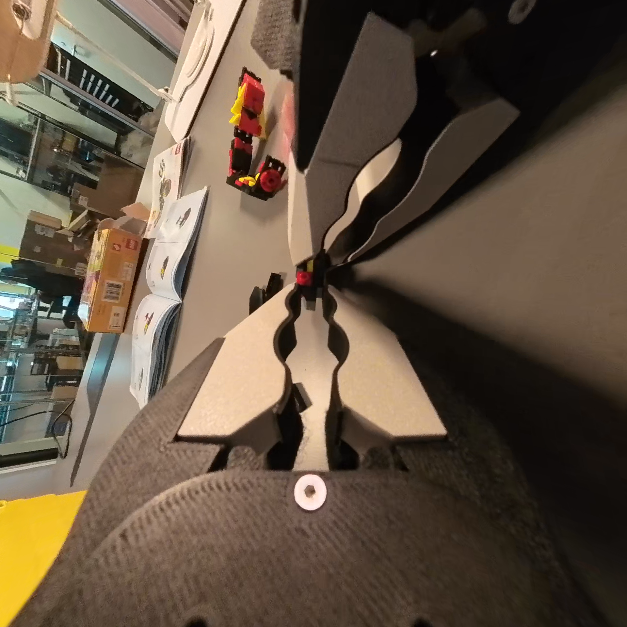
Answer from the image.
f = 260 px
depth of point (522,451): 0.089 m.
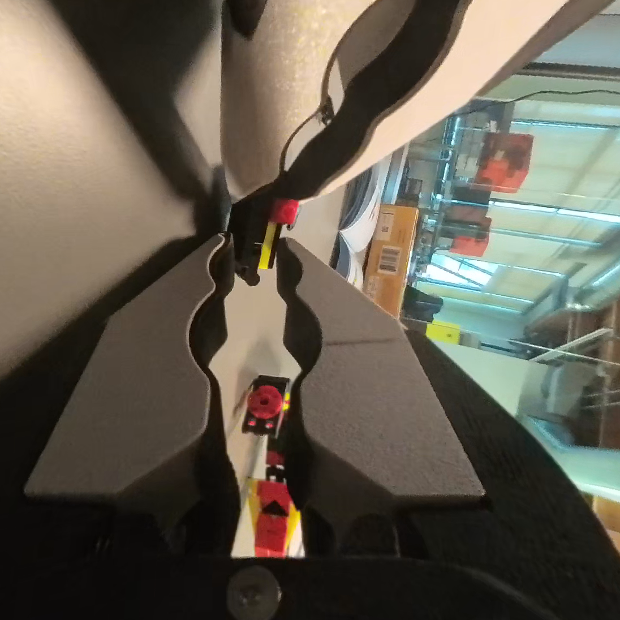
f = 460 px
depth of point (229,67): 0.093 m.
